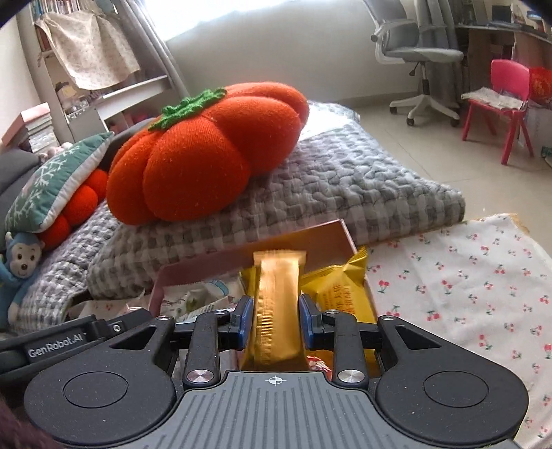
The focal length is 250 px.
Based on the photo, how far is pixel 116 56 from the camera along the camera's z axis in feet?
4.006

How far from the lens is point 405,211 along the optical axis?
30.0cm

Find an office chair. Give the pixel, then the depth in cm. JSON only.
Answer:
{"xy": [421, 52], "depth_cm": 97.9}

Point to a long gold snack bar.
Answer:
[278,311]

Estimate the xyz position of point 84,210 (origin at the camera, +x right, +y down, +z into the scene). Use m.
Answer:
(-0.501, -0.075, 0.537)

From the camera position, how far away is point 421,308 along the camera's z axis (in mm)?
229

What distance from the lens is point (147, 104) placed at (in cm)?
163.6

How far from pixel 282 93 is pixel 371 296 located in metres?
0.310

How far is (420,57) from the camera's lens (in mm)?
1017

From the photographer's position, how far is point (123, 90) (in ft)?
3.448

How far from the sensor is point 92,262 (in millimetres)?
384

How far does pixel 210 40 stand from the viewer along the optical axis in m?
1.463

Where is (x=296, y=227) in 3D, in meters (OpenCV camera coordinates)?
(0.025, -0.014, 0.317)

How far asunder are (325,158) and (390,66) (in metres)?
1.866

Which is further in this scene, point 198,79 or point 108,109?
point 198,79

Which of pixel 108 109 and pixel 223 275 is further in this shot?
pixel 108 109

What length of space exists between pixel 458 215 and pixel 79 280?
2.173 ft

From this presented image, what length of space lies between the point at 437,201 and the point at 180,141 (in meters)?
0.339

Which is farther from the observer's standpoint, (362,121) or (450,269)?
(362,121)
